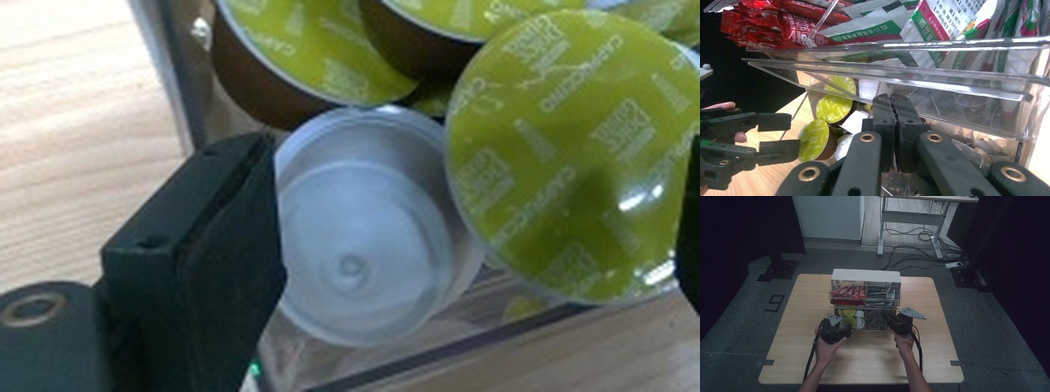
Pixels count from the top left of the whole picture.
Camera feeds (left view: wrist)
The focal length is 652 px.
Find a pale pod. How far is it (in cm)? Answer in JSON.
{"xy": [366, 228], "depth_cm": 12.0}
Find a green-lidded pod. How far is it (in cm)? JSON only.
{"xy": [584, 156], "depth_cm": 11.2}
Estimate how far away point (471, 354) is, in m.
0.11
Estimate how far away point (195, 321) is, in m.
0.07
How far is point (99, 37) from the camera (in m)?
0.26
